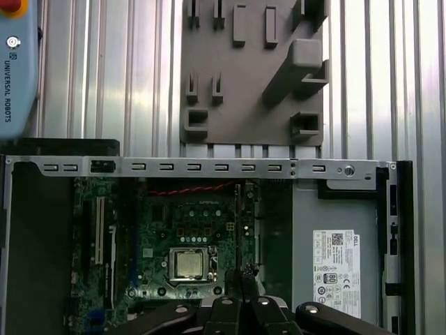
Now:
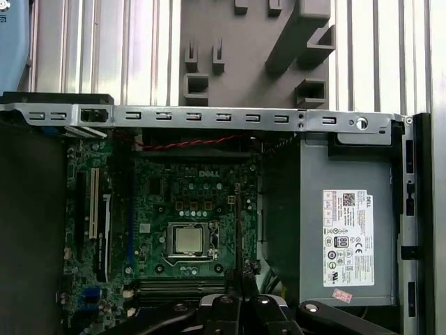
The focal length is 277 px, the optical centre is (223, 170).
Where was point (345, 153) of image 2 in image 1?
[334, 196]
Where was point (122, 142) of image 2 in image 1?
hidden
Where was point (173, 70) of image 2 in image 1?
[174, 100]
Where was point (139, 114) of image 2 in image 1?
[144, 165]
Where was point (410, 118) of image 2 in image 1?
[394, 164]
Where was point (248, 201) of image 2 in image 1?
[246, 227]
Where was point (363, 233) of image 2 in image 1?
[350, 270]
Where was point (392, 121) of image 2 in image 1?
[377, 168]
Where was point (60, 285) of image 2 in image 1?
[68, 308]
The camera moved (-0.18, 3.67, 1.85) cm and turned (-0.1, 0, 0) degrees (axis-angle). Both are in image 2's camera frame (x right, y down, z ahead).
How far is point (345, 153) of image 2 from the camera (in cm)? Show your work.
Same point in image 1: (334, 196)
Lens distortion: small
With the camera's turn undone = (334, 196) rotated by (0.1, 0, 0) degrees = (334, 196)
Shift in y = 196 - 153 = 43 px
Pixels from centre = 196 - 170 = 26 px
Depth = (focal length × move down - pixels from centre × move ahead) / shift = (277 × 3.67 - 26 × 1.85) / 43 = (1016.59 - 48.1) / 43 = 968.49 / 43 = 22.5 cm
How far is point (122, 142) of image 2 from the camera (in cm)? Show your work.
Same point in image 1: hidden, so can't triangulate
Depth ≈ 31.1 cm
